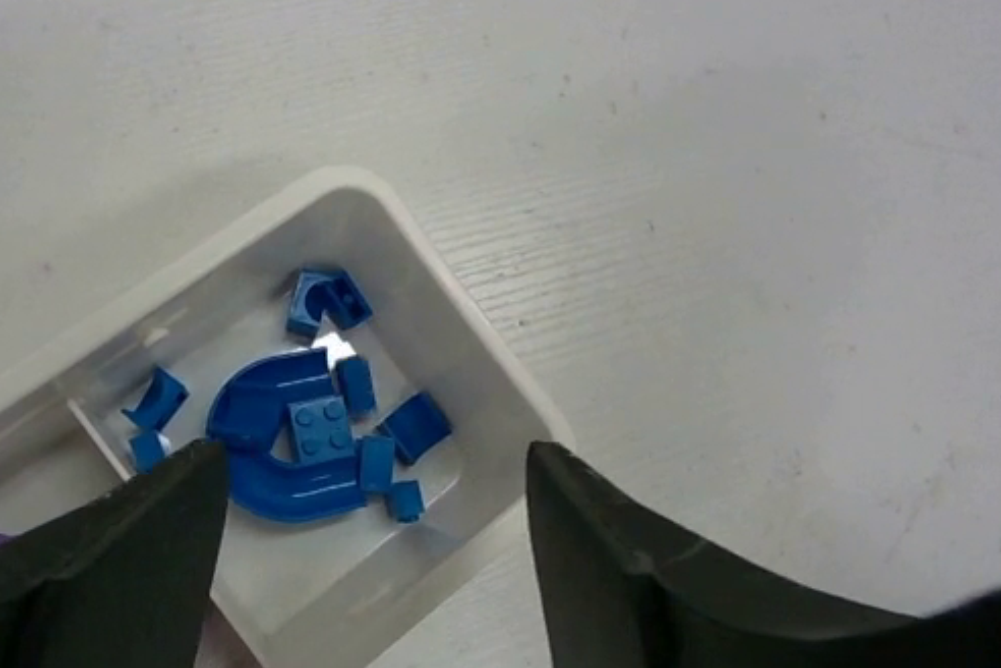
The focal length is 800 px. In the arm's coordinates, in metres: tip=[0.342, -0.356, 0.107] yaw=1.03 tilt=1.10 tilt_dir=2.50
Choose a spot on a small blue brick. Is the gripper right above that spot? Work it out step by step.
Small blue brick: at (352, 371)
Spot straight below the gripper: (346, 484)
Gap right in the image ~ 0.002 m
Gap up in the image ~ 0.032 m
Image right, in the arm's axes = (cos(yaw), sin(yaw)) = (cos(1.03), sin(1.03)) = (0.515, 0.857)
Image up, in the arm's axes = (-sin(yaw), cos(yaw)) = (-0.857, 0.515)
Move = gap right * image right + gap up * image up = 0.002 * (0.515, 0.857) + 0.032 * (-0.857, 0.515) = (-0.026, 0.018) m
Target = tip + move = (0.342, -0.356) + (-0.026, 0.018) = (0.316, -0.338) m
Distance to move = sqrt((-0.026)**2 + 0.018**2) = 0.032 m
Lined up (within 0.02 m)? 0.032 >= 0.02, so no
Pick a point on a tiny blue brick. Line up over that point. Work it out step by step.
Tiny blue brick: at (320, 422)
Spot straight below the gripper: (346, 484)
Gap right in the image ~ -0.008 m
Gap up in the image ~ 0.016 m
Image right, in the arm's axes = (cos(yaw), sin(yaw)) = (cos(1.03), sin(1.03)) = (0.515, 0.857)
Image up, in the arm's axes = (-sin(yaw), cos(yaw)) = (-0.857, 0.515)
Move = gap right * image right + gap up * image up = -0.008 * (0.515, 0.857) + 0.016 * (-0.857, 0.515) = (-0.018, 0.001) m
Target = tip + move = (0.342, -0.356) + (-0.018, 0.001) = (0.324, -0.355) m
Distance to move = sqrt((-0.018)**2 + 0.001**2) = 0.018 m
Lined up before the move (within 0.02 m)? 0.018 < 0.02, so yes
